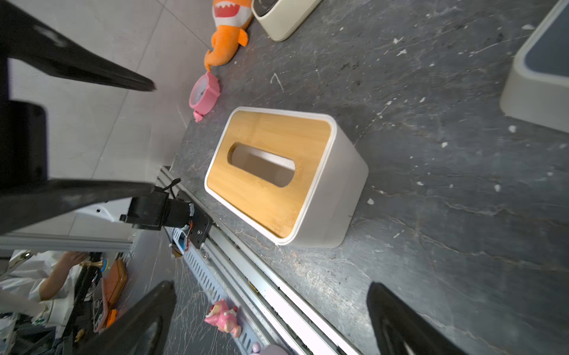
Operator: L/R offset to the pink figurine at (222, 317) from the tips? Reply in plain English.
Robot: The sideways correction needed to align the end effector with the pink figurine at (222, 317) is 3.3 inches left.
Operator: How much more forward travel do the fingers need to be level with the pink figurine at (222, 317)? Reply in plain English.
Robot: The fingertips would draw level with the pink figurine at (222, 317) after a forward move of 4.9 inches.
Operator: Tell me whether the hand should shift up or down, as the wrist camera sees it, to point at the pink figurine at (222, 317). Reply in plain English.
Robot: To point right at the pink figurine at (222, 317), the image-frame shift for the gripper is down.
